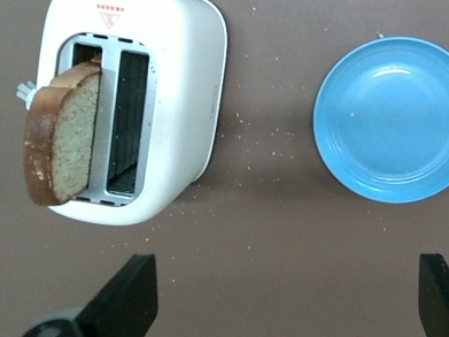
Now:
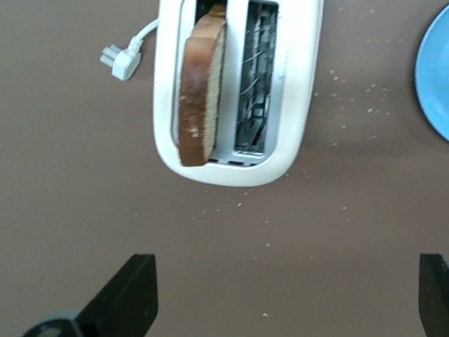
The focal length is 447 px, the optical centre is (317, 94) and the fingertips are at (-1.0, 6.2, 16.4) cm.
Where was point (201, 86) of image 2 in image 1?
[47, 133]
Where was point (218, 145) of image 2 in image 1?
[91, 185]
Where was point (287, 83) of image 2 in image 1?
[154, 129]
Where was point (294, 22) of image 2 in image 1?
[164, 72]
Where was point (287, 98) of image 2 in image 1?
[154, 143]
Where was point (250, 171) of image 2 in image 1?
[120, 211]
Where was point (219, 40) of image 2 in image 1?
[85, 88]
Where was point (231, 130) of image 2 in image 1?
[103, 171]
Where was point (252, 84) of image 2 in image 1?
[130, 128]
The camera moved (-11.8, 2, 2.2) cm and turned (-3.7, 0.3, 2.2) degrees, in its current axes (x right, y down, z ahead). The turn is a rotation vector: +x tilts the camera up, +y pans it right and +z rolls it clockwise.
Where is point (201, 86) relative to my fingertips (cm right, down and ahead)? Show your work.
Same point in image 1: (47, 133)
Lens distortion: small
Without the rotation = (47, 133) rotated by (3.7, -0.3, -2.2) degrees = (46, 114)
Disparity in x = 46 - 201 = -155 px
Pixels from centre = 46 - 317 = -271 px
Depth = (focal length * move right - pixels from centre * move ahead) / disparity = (447 * (-11.8) - (-271) * 2.2) / (-155) = (-5274.6 - (-596.2)) / (-155) = -4678.4 / (-155) = 30.2 cm
Right of the camera = (x - centre x) * depth / focal length = (201 - 317) * 30.2 / 447 = -7.8 cm
Down from the camera = (y - centre y) * depth / focal length = (86 - 94) * 30.2 / 447 = -0.5 cm
From the fingertips = (right, down, depth) - fingertips = (-7.8, -0.5, 30.2) - (-1.0, 6.2, 16.4) = (-6.8, -6.7, 13.8) cm
Between the fingers? no
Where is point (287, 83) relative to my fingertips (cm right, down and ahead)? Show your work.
Same point in image 1: (154, 129)
Lens distortion: small
Without the rotation = (154, 129) rotated by (3.7, -0.3, -2.2) degrees = (153, 106)
Disparity in x = 153 - 287 = -134 px
Pixels from centre = 153 - 317 = -164 px
Depth = (focal length * move right - pixels from centre * move ahead) / disparity = (447 * (-11.8) - (-164) * 2.2) / (-134) = (-5274.6 - (-360.8)) / (-134) = -4913.8 / (-134) = 36.7 cm
Right of the camera = (x - centre x) * depth / focal length = (287 - 317) * 36.7 / 447 = -2.5 cm
Down from the camera = (y - centre y) * depth / focal length = (83 - 94) * 36.7 / 447 = -0.9 cm
From the fingertips = (right, down, depth) - fingertips = (-2.5, -0.9, 36.7) - (-1.0, 6.2, 16.4) = (-1.5, -7.1, 20.3) cm
Between the fingers? no
